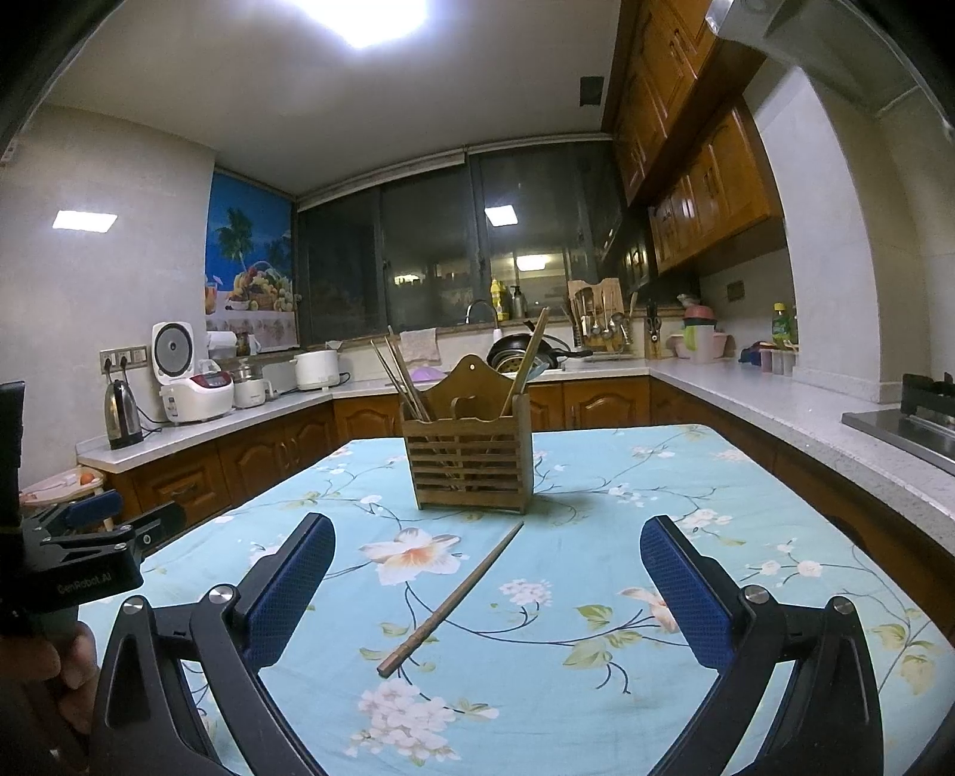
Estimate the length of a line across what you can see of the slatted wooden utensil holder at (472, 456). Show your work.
True size ≈ 18.8 cm
Edges: (467, 356), (467, 505)
Size in pixels = 505 − 356 = 149 px
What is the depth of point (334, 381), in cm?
193.9
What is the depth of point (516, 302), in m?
1.981
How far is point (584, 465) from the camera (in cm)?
53.7
